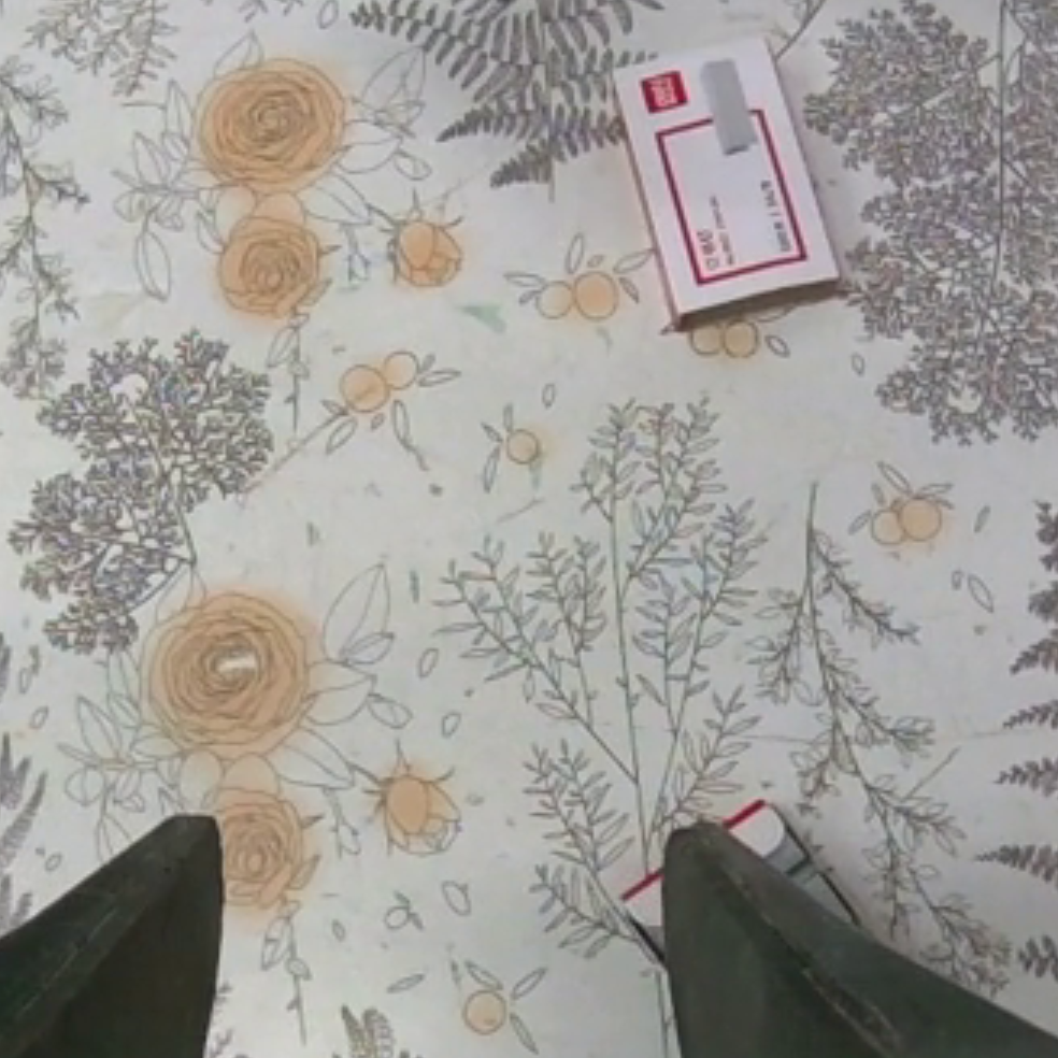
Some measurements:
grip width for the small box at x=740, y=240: 3.9 cm.
